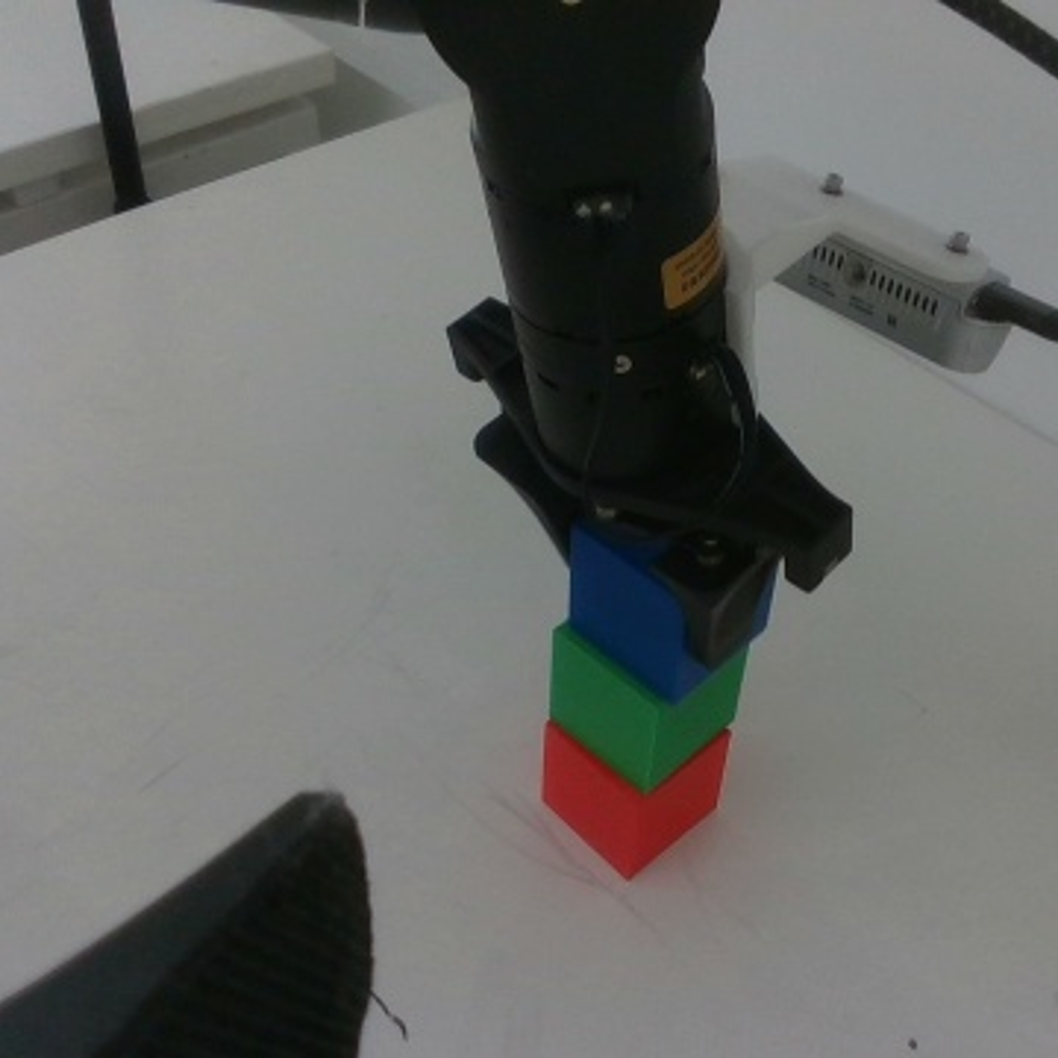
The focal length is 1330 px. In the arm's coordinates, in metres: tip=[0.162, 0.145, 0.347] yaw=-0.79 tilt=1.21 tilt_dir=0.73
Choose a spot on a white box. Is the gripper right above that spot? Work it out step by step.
White box: at (897, 289)
Spot straight below the gripper: below the image
Gap right in the image ≈ 0.058 m
Gap up in the image ≈ 0.258 m
Image right, in the arm's axes = (cos(yaw), sin(yaw)) = (cos(-0.79), sin(-0.79)) = (0.704, -0.710)
Image up, in the arm's axes = (-sin(yaw), cos(yaw)) = (0.710, 0.704)
Move = gap right * image right + gap up * image up = 0.058 * (0.704, -0.710) + 0.258 * (0.710, 0.704) = (0.224, 0.140) m
New position = tip + move = (0.162, 0.145) + (0.224, 0.140) = (0.386, 0.285) m
Distance to move = sqrt(0.224^2 + 0.140^2) = 0.264 m
Lined up (within 0.02 m)? 0.264 >= 0.02, so no
